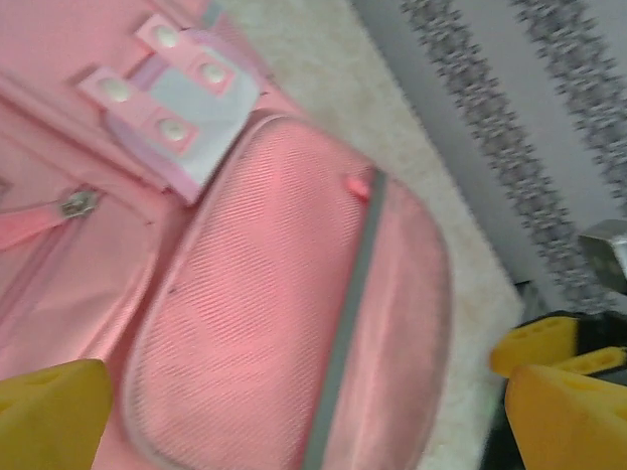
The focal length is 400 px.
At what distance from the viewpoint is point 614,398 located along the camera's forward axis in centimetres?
7.5

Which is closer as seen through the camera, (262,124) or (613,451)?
(613,451)

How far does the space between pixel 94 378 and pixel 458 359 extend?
474 mm

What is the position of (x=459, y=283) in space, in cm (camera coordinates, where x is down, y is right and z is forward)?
(6.7, 20.2, 55.1)

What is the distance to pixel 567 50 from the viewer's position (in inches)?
21.94

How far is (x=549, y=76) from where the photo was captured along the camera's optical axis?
1.906 feet

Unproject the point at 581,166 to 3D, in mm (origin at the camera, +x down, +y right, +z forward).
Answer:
(-104, 408, 606)

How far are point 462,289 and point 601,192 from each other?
27.7 centimetres

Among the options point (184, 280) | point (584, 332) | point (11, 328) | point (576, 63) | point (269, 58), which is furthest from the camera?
point (576, 63)

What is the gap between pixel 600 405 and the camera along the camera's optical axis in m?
0.07

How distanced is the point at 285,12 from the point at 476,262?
0.44 metres

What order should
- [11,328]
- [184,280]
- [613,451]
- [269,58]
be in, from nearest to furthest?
[613,451], [11,328], [184,280], [269,58]

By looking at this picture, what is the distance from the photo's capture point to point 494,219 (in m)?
0.71

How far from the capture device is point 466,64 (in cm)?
63.3

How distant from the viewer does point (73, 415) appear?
3.14 inches

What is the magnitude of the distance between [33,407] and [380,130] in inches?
20.74

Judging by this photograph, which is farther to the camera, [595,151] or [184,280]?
[595,151]

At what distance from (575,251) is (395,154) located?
370 mm

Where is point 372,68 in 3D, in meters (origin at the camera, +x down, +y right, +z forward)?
(-0.248, 0.089, 0.593)

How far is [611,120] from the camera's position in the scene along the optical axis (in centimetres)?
56.3

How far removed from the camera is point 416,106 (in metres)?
0.70

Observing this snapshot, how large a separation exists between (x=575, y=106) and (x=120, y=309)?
2.156 feet

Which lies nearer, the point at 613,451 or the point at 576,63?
the point at 613,451
